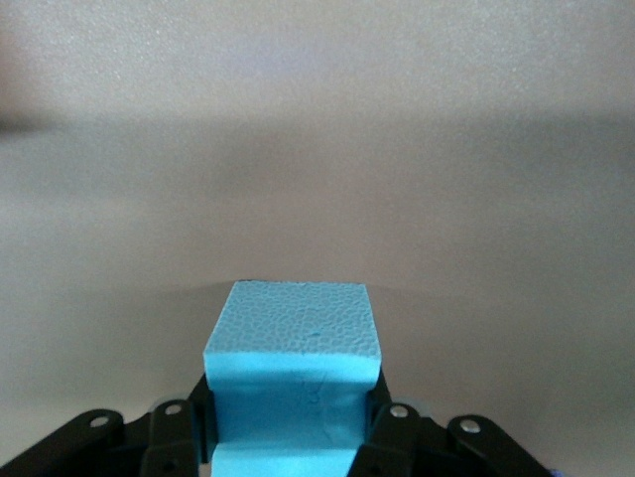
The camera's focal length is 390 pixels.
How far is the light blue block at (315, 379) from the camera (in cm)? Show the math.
Physical size ≈ 5.6 cm
Edges: (207, 379), (376, 379)
Apparent size = 376 − 207 = 169 px
Depth = focal length × physical size / apparent size = 390 × 5.6 / 169 = 12.9 cm
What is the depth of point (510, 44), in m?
0.139
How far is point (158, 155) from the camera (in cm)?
15.6
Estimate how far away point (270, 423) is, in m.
0.130
